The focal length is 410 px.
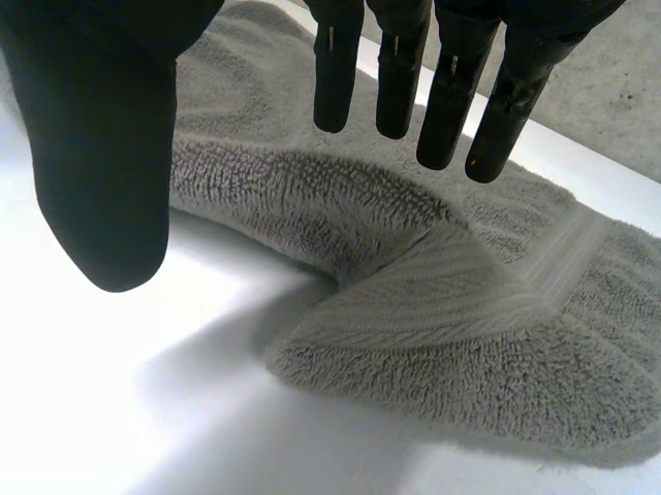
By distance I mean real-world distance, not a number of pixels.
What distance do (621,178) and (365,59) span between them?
1.296 ft

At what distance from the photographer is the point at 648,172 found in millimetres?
545

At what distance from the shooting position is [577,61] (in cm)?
55.7

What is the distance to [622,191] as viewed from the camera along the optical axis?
19.45 inches

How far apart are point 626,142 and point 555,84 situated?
0.127 metres

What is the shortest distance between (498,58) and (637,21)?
0.170 meters

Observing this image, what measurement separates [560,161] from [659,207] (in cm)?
12.6

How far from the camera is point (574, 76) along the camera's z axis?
0.564m

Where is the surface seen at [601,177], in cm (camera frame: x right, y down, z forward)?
(34.5, -8.3, 50.6)

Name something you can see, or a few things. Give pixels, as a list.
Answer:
- towel (464, 309)

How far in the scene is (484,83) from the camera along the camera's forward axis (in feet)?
2.107

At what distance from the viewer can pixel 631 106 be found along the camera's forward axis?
0.535 meters

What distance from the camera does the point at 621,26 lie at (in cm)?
51.7

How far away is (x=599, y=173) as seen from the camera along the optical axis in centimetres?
51.4

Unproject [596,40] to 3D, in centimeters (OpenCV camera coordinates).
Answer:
(35.9, -27.1, 53.6)
